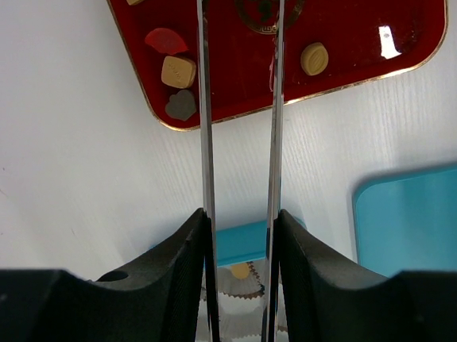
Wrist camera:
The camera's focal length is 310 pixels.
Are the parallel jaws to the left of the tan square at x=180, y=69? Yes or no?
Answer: No.
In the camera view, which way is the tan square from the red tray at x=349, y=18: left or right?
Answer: Left.
